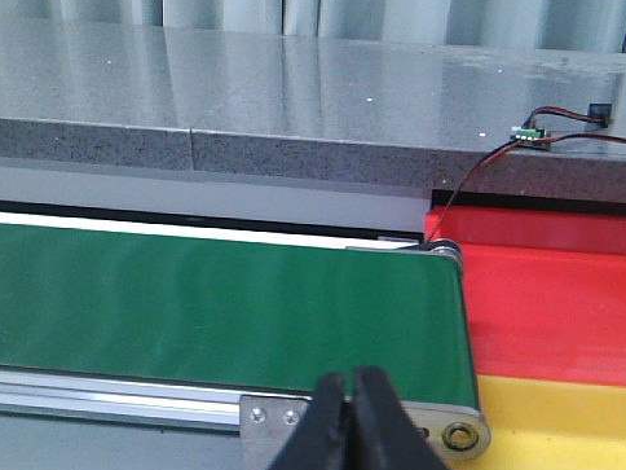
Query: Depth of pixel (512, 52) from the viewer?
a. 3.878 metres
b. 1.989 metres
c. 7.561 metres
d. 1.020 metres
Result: d
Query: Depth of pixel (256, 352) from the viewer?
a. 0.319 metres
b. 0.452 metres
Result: a
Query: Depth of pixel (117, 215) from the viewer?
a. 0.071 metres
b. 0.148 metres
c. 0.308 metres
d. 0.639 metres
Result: d
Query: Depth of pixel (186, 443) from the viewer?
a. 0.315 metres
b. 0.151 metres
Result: a
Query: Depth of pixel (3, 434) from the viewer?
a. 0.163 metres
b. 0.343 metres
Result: b
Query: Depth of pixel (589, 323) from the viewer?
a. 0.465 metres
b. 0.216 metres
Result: a
